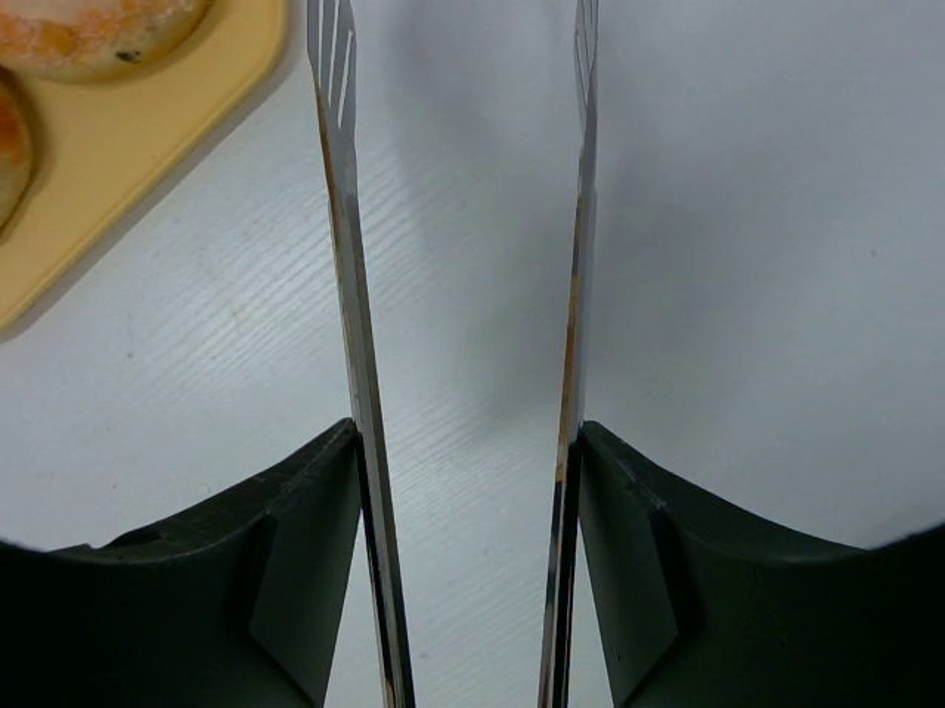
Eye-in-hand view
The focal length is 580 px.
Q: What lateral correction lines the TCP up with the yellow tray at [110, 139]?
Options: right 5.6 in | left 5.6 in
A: left 5.6 in
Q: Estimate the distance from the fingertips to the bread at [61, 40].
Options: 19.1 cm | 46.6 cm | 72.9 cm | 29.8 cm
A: 19.1 cm
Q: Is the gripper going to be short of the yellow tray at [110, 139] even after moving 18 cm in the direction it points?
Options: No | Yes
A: No
